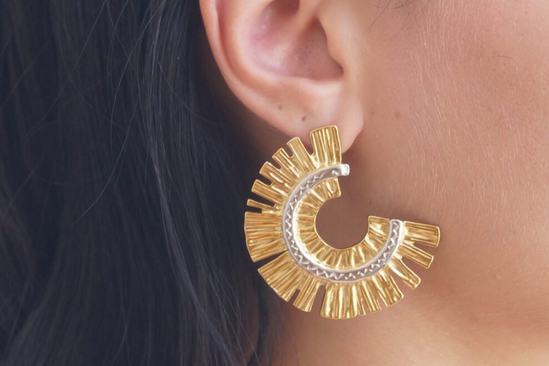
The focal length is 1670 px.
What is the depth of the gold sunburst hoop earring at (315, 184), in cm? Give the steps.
Edge pixels: (263, 163), (401, 299)
Physical size ≈ 5.0 cm
Apparent size = √((401 - 263)² + (299 - 163)²) = 194 px
Distance from the camera = focal length × physical size / apparent size = 1670 × 5.0 / 194 = 43.0 cm
